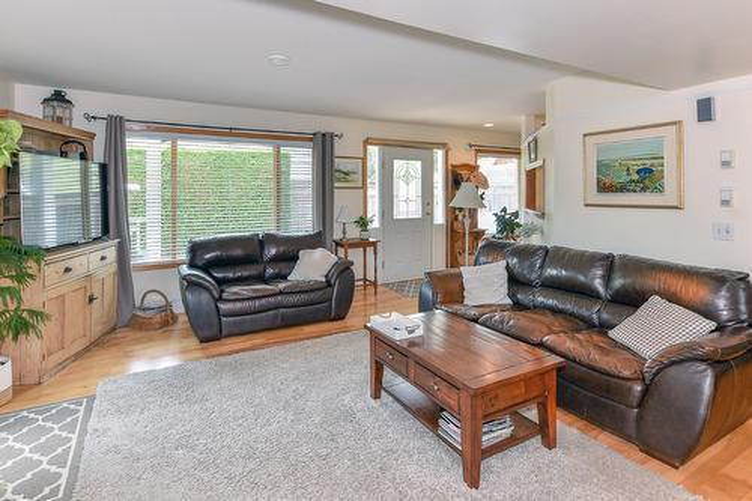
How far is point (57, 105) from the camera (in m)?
4.086
